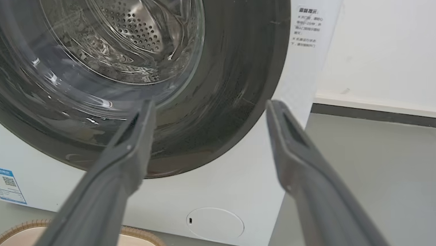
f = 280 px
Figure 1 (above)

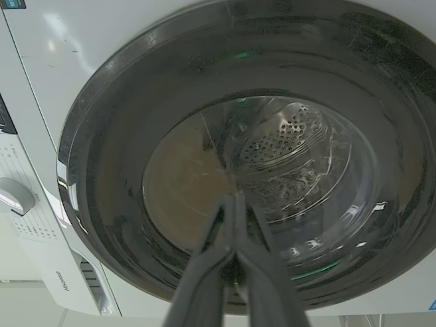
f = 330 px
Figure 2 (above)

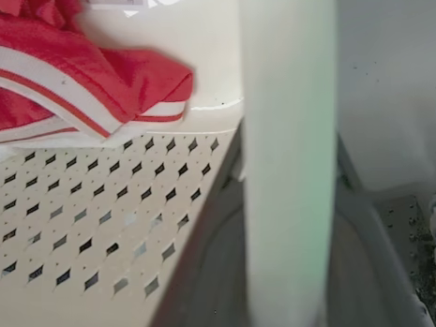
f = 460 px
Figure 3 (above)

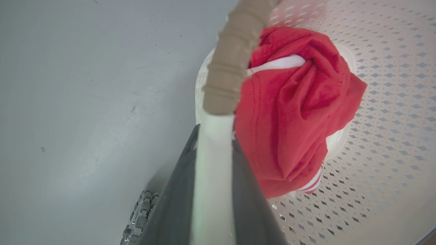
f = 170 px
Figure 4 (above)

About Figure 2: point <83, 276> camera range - 0.54 meters
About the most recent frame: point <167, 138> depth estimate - 0.47 meters
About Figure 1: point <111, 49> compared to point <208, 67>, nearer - point <208, 67>
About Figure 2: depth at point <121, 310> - 0.58 meters
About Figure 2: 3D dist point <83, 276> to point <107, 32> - 0.40 meters
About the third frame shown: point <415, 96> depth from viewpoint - 0.46 meters
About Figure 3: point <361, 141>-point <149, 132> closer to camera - point <149, 132>
